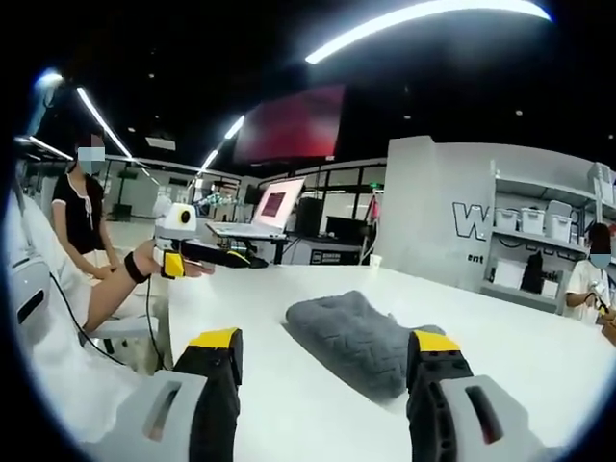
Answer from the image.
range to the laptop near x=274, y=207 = 85 cm
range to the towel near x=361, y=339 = 24 cm
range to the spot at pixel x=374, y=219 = 282 cm
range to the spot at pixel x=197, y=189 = 517 cm
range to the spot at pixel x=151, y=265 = 27 cm
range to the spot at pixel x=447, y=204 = 235 cm
